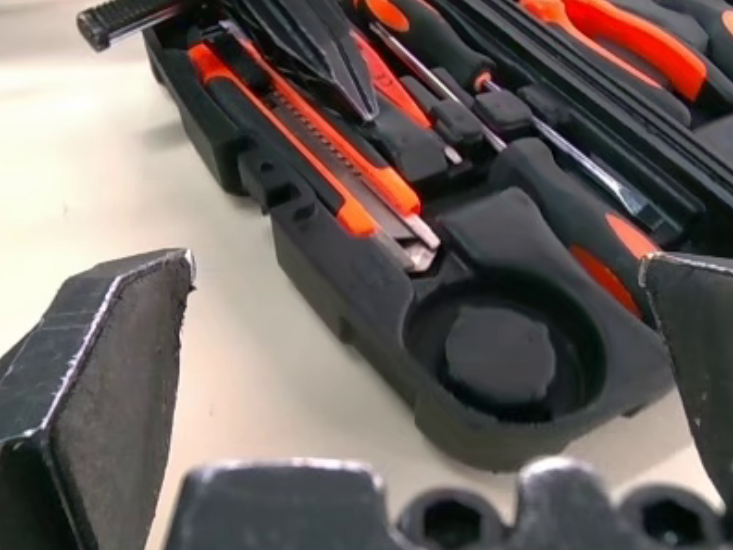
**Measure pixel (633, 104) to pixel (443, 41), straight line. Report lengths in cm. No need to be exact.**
8 cm

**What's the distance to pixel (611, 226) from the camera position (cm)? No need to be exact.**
24 cm

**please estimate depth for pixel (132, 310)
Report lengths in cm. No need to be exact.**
8 cm

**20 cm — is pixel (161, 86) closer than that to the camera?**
no

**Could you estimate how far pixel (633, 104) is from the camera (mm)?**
283 mm

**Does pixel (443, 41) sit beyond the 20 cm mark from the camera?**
yes

